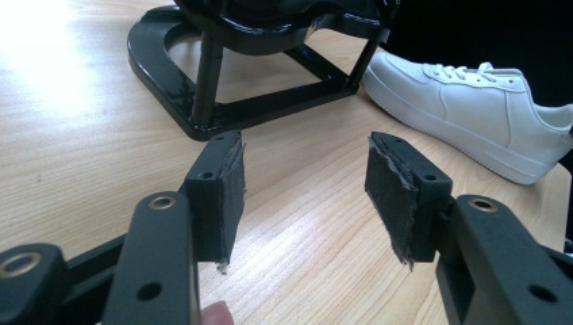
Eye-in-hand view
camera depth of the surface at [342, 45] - 0.560m
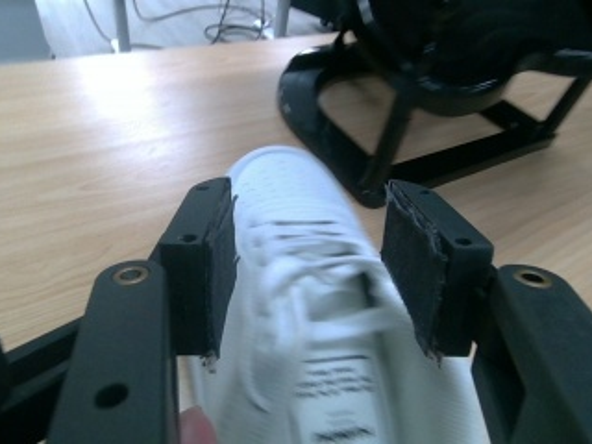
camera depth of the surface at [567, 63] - 0.318m
